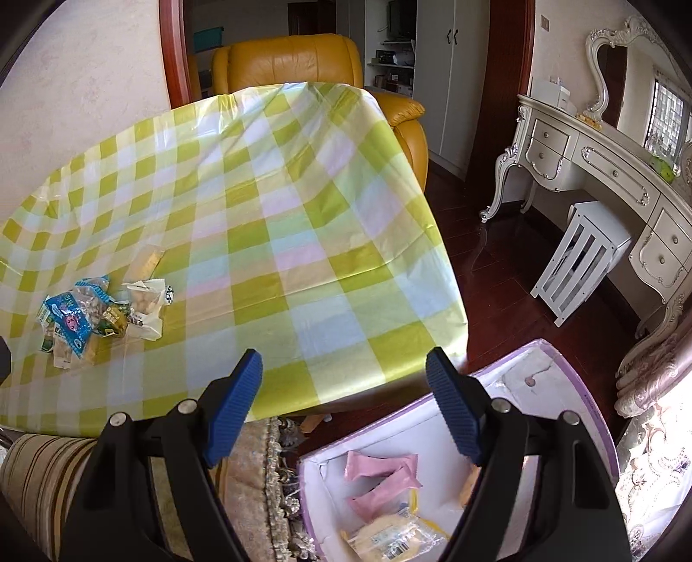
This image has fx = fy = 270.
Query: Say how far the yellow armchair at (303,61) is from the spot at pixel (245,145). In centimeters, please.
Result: 102.7 cm
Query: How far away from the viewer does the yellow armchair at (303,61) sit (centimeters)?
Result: 99.9 cm
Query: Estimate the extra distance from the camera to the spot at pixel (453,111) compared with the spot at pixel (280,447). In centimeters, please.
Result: 131.5 cm
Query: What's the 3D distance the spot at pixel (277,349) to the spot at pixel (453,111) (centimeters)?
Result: 201.9 cm
